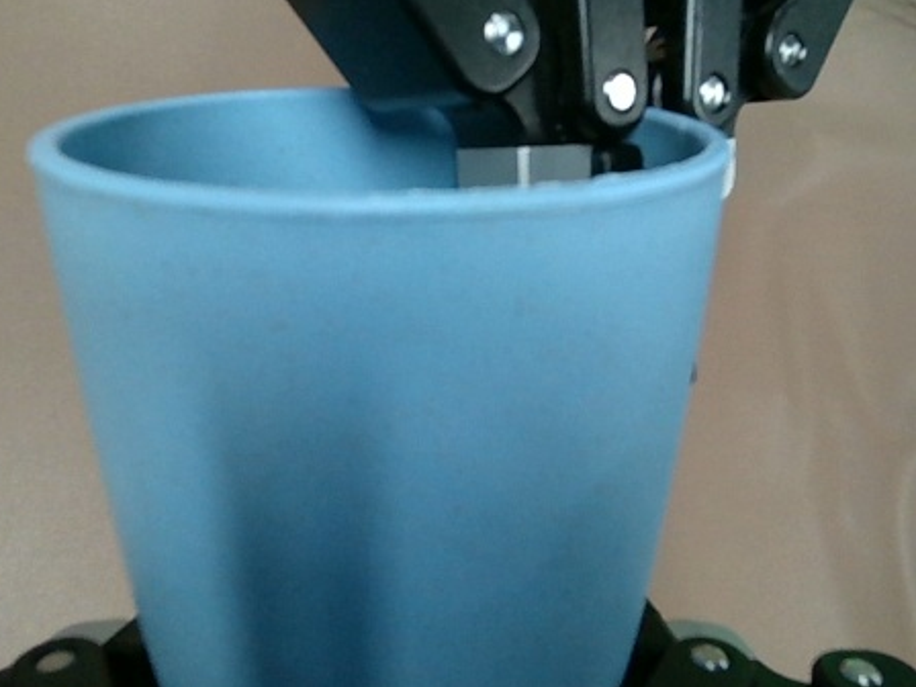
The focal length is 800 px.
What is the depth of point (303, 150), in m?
0.126
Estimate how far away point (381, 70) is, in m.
0.109
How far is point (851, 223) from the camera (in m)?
0.715
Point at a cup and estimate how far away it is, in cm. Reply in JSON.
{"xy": [385, 395], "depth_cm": 7.5}
